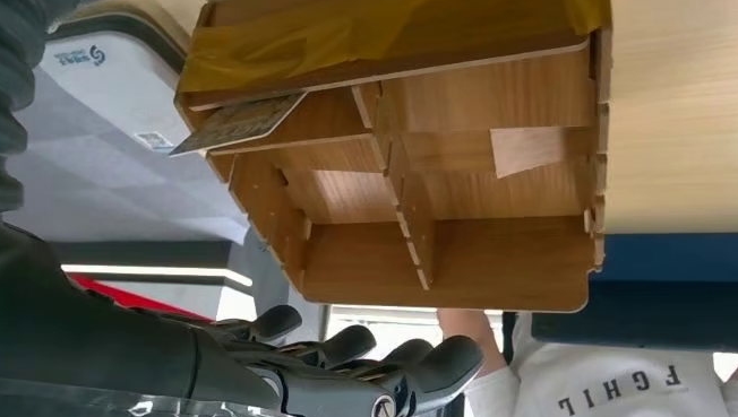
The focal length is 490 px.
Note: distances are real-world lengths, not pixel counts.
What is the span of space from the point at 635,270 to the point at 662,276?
27 mm

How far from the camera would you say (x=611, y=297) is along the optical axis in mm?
532

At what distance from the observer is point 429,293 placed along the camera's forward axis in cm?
32.2

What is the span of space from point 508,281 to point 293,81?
17.8cm

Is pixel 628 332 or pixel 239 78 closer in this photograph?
pixel 239 78

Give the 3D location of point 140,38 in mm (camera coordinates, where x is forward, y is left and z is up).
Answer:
(287, 135, 101)

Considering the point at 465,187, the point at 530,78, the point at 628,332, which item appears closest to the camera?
the point at 530,78

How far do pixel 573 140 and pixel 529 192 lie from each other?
5.0 cm

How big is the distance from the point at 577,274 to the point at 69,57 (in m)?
0.34

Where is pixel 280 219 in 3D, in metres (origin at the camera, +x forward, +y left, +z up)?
(0.344, 0.063, -0.008)

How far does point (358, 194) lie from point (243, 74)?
12.2 cm

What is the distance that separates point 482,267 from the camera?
316mm

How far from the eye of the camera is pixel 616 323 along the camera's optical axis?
0.50 m

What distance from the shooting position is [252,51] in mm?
254

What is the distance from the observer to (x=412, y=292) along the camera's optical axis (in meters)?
0.33

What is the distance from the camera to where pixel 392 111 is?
25.4cm

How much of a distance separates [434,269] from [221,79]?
0.18 m

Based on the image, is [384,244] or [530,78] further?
[384,244]

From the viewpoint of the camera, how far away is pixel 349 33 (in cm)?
23.2

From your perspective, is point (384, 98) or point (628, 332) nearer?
point (384, 98)

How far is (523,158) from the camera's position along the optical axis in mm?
272

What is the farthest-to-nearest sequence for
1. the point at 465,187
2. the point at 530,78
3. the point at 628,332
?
the point at 628,332 > the point at 465,187 > the point at 530,78

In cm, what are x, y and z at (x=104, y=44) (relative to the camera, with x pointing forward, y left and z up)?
(28.7, 15.7, 9.8)
